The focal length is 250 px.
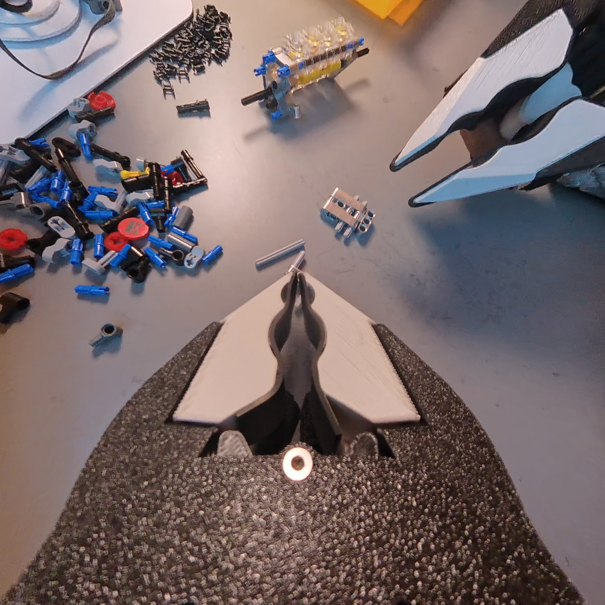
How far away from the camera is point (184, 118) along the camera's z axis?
0.640 ft

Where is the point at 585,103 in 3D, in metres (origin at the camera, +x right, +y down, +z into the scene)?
(0.148, -0.104, 0.133)

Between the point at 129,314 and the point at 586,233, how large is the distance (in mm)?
425

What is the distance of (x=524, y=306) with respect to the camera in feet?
0.721

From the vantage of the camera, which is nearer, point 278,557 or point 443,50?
point 278,557

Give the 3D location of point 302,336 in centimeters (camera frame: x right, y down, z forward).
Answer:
(0.0, 2.3, 16.8)

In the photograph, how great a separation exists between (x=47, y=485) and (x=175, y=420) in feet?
0.386

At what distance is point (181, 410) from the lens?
66 millimetres

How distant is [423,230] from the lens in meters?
0.219

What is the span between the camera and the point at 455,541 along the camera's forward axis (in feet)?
0.138

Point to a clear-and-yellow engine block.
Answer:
(314, 72)

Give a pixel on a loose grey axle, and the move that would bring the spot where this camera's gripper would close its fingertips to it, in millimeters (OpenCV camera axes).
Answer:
(280, 253), offset (-16, -20, 27)

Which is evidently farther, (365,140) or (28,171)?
(365,140)

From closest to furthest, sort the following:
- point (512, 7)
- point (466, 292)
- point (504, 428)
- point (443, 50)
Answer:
point (504, 428), point (466, 292), point (443, 50), point (512, 7)

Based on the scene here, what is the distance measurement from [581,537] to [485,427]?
9.2 centimetres

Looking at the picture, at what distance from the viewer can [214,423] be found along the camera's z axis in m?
0.063

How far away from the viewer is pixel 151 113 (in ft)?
0.621

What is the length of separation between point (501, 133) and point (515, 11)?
400mm

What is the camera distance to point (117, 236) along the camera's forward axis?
0.155 m
